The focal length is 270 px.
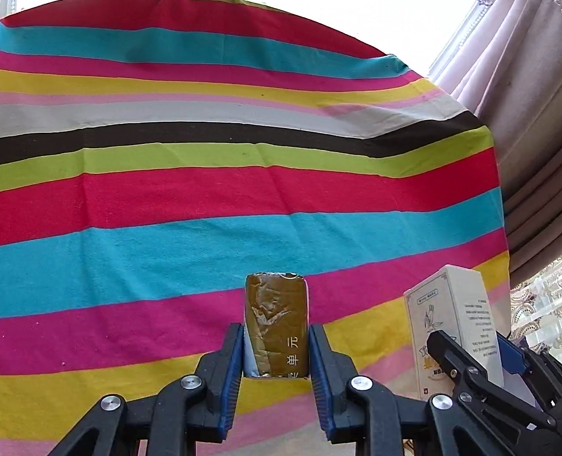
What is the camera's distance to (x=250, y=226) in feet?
0.762

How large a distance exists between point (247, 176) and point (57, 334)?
0.721ft

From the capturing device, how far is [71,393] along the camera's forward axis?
107mm

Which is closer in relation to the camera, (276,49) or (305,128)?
(305,128)

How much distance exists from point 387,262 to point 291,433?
0.192m

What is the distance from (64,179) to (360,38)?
598 millimetres

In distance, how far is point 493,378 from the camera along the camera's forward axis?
120mm

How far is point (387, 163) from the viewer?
0.406 m

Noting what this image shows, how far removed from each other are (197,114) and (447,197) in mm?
392

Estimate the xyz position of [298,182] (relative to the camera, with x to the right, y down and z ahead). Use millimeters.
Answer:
(19, -49, 294)

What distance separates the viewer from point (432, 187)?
1.290ft

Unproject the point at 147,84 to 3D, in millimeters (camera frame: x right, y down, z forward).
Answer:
(-189, -215, 325)

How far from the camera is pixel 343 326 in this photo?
206mm

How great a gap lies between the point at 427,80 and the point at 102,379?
26.02 inches

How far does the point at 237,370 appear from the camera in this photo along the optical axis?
0.297 feet

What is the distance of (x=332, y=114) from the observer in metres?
0.440

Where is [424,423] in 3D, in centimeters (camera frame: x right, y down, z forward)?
(4.3, 5.5, 5.6)

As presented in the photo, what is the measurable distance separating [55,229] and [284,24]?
0.485 metres

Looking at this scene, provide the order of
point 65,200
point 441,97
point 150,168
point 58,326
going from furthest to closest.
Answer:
point 441,97
point 150,168
point 65,200
point 58,326

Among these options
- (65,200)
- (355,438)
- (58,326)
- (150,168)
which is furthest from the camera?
(150,168)

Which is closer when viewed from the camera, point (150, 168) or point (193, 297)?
point (193, 297)

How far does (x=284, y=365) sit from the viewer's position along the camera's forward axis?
9.9 centimetres
